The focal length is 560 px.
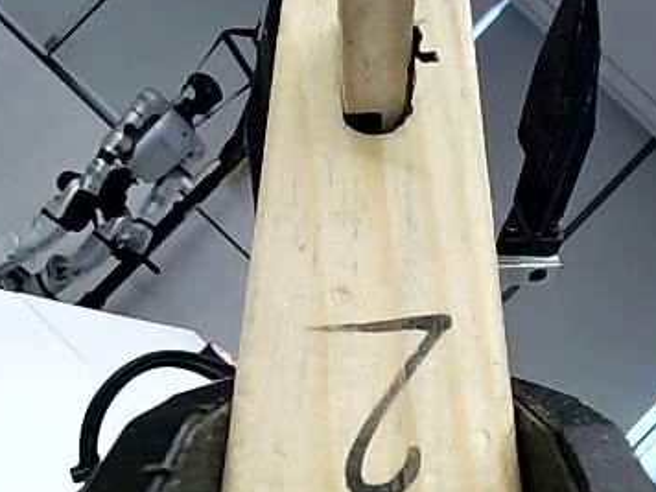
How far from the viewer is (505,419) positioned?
7.1 cm

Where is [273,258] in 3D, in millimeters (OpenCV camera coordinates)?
(-9, 2, 93)

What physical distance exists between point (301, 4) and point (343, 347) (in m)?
0.080

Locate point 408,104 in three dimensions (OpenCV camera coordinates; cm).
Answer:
(1.5, -2.5, 10.6)

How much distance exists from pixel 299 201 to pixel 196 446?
4.4cm

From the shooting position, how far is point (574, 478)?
0.060m

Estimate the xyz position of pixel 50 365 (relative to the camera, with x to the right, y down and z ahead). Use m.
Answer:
(-0.337, 0.149, 0.710)

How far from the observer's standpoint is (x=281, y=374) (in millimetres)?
78

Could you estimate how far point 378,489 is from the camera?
0.224 ft

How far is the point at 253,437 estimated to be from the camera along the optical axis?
7.3 cm

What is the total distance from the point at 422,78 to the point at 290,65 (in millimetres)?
26

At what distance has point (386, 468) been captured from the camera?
0.069m

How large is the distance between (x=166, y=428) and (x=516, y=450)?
4.8 cm

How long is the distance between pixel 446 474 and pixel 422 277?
1.24 inches

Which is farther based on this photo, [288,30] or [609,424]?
[288,30]

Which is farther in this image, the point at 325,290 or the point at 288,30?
the point at 288,30

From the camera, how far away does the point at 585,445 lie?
6.4 cm

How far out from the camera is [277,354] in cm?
8.1

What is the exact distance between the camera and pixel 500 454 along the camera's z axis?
0.227 ft

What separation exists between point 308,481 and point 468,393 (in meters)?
0.025
